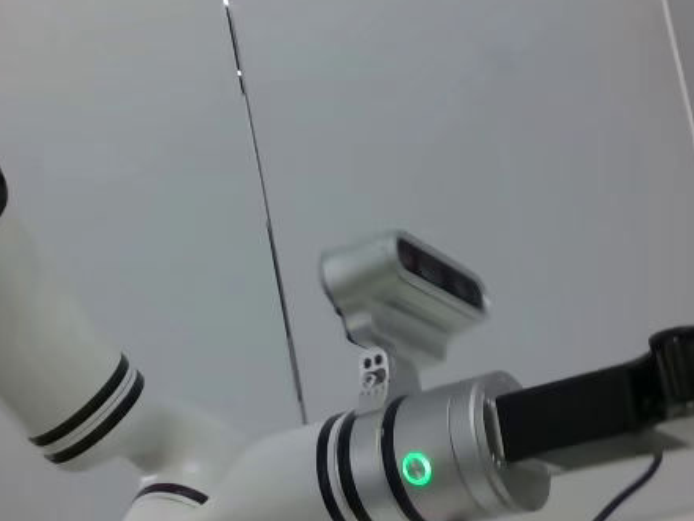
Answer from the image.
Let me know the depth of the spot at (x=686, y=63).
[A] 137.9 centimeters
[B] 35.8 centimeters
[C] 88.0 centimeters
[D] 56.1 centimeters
C
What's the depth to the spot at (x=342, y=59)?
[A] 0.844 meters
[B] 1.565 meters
A
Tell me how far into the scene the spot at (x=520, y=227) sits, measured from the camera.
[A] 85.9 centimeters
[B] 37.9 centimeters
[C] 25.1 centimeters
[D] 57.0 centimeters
A
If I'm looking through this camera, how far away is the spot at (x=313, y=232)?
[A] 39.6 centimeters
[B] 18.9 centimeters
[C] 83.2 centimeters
C
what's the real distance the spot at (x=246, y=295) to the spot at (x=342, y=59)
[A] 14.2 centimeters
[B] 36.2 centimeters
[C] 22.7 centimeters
C
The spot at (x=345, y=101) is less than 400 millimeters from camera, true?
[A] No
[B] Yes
A
